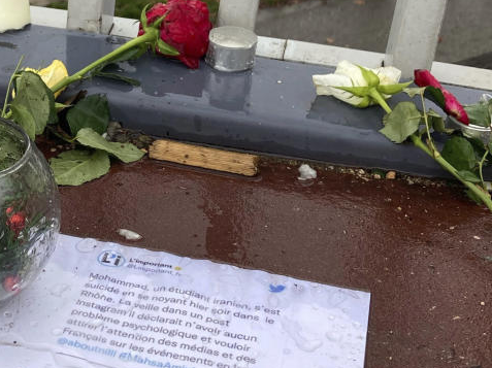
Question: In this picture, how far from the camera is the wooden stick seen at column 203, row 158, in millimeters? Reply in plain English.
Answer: The range from the camera to the wooden stick seen at column 203, row 158 is 1002 millimeters.

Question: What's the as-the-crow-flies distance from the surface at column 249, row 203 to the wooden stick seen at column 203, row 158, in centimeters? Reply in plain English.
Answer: The real-world distance between the surface at column 249, row 203 and the wooden stick seen at column 203, row 158 is approximately 6 centimeters.

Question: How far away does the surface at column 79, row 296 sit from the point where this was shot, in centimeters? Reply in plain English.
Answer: The surface at column 79, row 296 appears at a camera distance of 84 centimeters.

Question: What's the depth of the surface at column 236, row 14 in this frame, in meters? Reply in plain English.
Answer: Relative to the camera, the surface at column 236, row 14 sits at a depth of 1.12 meters.

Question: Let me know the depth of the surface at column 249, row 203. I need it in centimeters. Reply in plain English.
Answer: From the lens, the surface at column 249, row 203 is about 96 centimeters away.

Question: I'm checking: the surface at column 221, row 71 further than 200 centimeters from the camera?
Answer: No.

